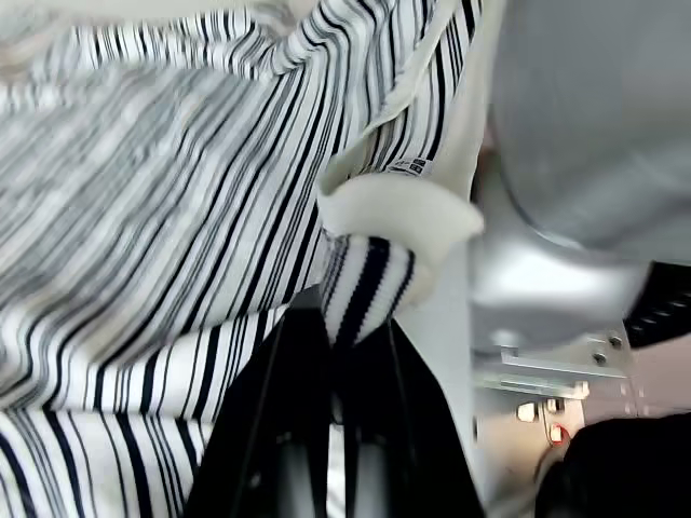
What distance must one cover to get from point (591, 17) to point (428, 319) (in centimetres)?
11.9

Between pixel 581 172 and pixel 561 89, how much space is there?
3.3 cm

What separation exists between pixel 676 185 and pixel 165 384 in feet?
0.667

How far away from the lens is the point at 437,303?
9.8 cm

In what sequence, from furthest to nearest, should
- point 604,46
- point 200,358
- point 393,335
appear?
1. point 200,358
2. point 604,46
3. point 393,335

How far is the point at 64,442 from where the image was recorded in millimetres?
129

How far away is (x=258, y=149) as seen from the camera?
23.4 centimetres

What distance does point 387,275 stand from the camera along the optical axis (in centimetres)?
7.0

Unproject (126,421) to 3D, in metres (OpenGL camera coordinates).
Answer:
(-0.093, -0.061, -0.138)

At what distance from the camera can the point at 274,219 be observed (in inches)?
7.93

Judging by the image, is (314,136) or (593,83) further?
(314,136)

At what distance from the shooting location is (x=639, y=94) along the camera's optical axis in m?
0.101

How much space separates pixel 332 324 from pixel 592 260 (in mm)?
150

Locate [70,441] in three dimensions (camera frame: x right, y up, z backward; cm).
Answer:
(-11.0, -6.6, -12.9)

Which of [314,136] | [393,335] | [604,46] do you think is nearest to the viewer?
[393,335]

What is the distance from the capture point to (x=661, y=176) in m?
0.102

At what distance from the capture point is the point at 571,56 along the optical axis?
118mm

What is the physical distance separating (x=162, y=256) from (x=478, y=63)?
190mm

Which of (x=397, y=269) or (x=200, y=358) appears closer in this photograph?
(x=397, y=269)

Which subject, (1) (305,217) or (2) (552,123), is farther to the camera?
(1) (305,217)

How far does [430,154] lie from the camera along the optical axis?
0.124 meters

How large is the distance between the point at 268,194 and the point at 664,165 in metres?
0.187

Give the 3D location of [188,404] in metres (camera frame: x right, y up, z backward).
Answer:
(-0.069, -0.055, -0.142)
